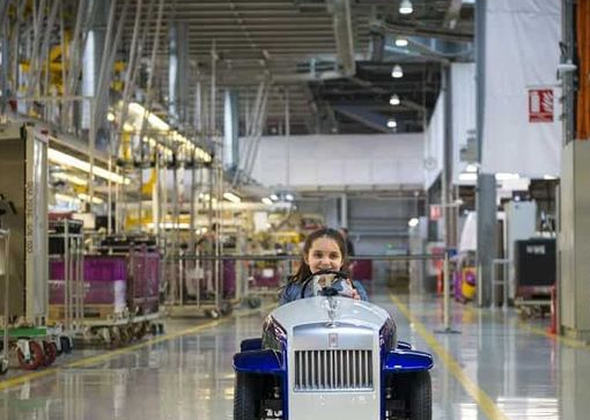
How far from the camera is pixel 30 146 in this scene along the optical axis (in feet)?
40.6

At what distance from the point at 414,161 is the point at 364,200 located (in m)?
13.0

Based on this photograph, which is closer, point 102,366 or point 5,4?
point 102,366

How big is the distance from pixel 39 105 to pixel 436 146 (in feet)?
80.3

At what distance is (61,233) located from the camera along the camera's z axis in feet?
47.3

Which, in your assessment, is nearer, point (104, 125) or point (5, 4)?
point (5, 4)

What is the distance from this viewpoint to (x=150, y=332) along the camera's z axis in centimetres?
1916

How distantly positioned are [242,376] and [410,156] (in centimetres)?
4705

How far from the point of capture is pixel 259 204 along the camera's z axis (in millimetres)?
37420

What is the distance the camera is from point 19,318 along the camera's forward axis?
1259cm

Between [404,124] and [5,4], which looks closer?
[5,4]

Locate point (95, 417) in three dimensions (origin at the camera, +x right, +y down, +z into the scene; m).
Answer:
(-1.34, 1.39, 8.41)

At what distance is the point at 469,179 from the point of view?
34.7 m

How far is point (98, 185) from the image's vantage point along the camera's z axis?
23.2m

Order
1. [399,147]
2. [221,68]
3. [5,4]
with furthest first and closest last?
[399,147] → [221,68] → [5,4]

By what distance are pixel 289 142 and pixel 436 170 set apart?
8744 mm

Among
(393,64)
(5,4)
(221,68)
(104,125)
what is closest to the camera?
(5,4)

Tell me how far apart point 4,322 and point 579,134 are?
32.5ft

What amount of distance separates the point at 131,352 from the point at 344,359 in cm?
939

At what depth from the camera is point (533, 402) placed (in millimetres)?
9394

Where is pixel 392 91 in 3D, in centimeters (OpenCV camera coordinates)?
(402, -484, 5138)

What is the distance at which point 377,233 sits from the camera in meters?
64.9

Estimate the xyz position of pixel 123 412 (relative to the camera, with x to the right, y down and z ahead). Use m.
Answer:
(-1.19, 1.41, 8.69)
